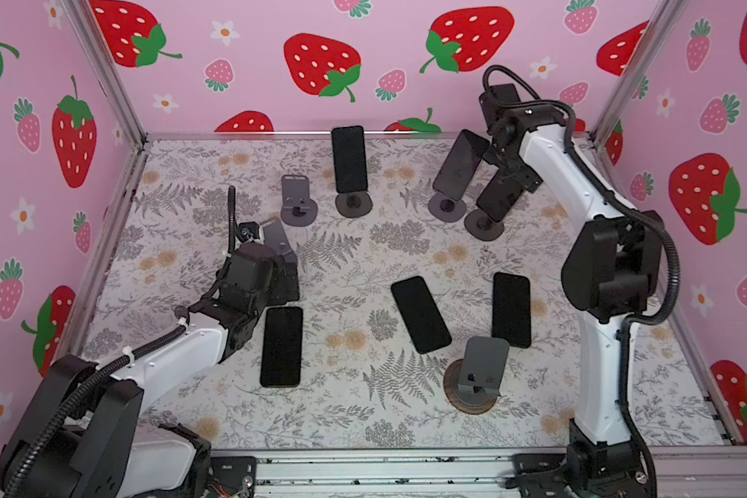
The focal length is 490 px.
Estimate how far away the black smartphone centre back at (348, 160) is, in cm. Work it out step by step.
Edge pixels: (347, 126), (350, 193)
True span ≈ 14.5 cm
Span in the image = √((350 − 347)² + (193 − 126)²) = 67 px
Distance from the camera = focal length × true span / span in the image = 490 × 14.5 / 67 = 106.0 cm
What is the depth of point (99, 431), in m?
0.424
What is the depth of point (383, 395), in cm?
84.1
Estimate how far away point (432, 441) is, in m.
0.795
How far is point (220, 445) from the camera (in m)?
0.794
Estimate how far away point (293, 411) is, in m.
0.825
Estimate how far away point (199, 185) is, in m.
1.140
